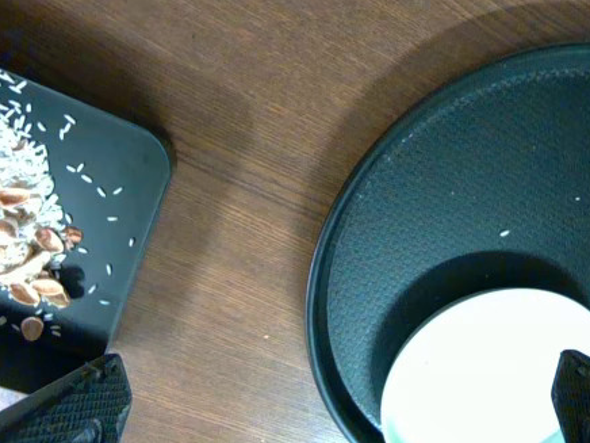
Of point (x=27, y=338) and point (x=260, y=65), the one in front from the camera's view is point (x=260, y=65).
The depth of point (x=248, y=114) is 290 mm.
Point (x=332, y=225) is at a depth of 295 mm.
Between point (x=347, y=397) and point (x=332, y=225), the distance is 140 mm.
